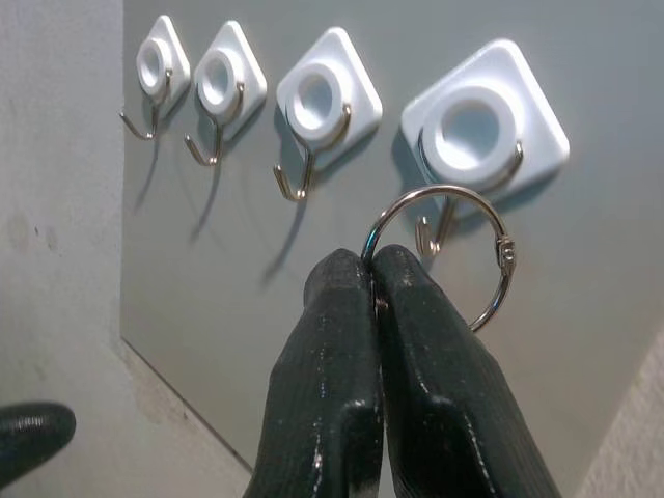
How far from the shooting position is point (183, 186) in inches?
8.96

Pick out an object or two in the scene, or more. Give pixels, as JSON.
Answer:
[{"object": "ring", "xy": [446, 249]}]

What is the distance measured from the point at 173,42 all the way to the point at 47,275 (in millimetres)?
292

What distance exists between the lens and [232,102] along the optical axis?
179mm

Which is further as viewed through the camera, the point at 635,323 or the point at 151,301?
the point at 151,301

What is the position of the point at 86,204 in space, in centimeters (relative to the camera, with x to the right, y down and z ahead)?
(-18.4, -2.9, 31.4)

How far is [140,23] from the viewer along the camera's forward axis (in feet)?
0.769

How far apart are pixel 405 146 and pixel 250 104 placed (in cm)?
7.6

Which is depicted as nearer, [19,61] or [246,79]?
[246,79]

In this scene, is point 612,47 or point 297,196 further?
point 297,196

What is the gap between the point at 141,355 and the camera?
0.926ft

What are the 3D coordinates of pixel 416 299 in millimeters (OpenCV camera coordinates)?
(15, 10, 74)

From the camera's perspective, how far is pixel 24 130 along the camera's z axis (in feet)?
1.239

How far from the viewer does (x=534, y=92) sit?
10.9cm

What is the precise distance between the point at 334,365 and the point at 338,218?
0.347ft

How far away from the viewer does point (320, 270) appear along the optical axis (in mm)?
90

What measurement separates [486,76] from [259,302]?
0.135 metres

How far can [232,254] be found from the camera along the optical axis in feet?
0.678
